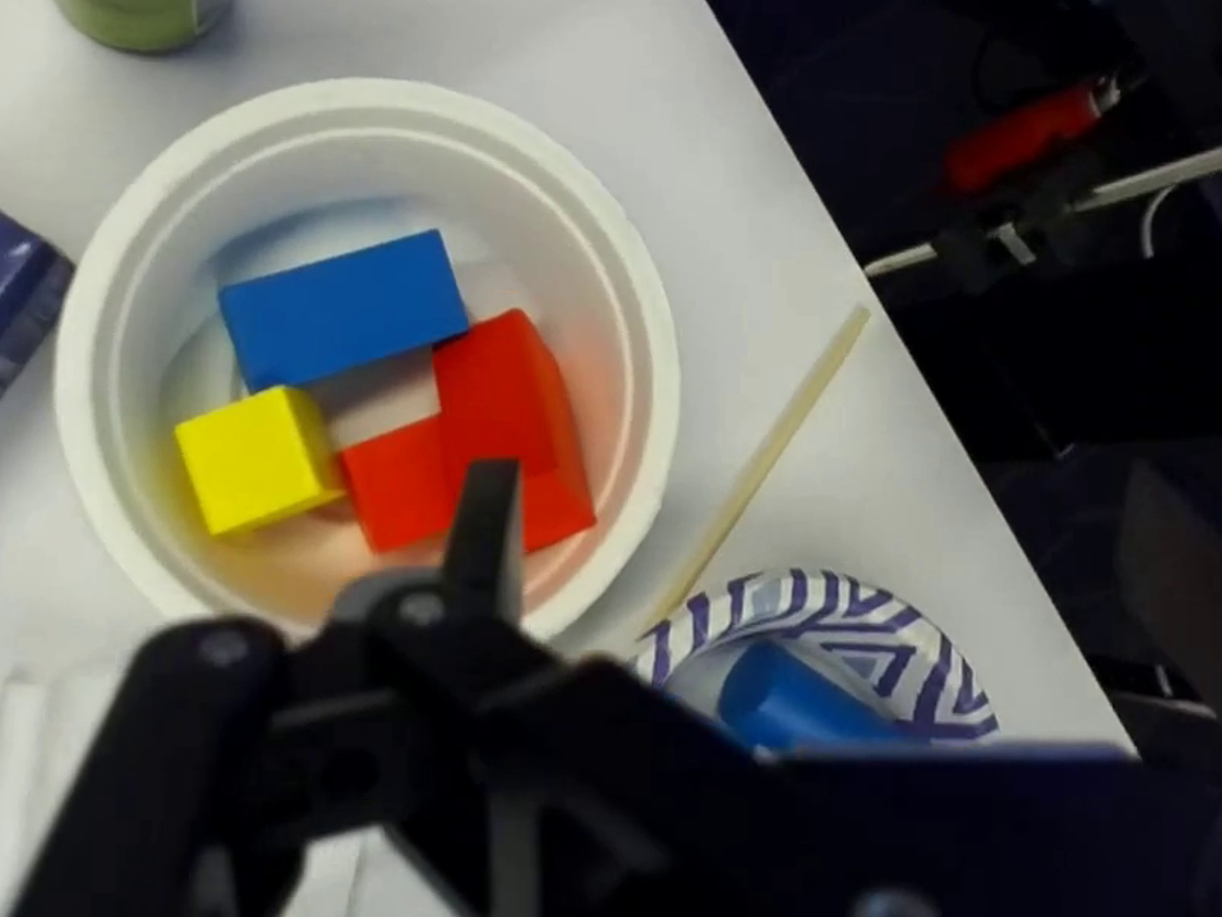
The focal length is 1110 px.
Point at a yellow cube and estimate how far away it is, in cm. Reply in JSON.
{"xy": [245, 460], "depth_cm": 28.2}
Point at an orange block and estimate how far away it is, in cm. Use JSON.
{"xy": [395, 484], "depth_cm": 29.9}
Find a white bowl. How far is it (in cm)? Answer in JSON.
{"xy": [90, 353], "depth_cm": 26.4}
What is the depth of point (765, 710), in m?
0.336
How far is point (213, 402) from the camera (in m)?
0.310
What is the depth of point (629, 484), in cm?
30.4
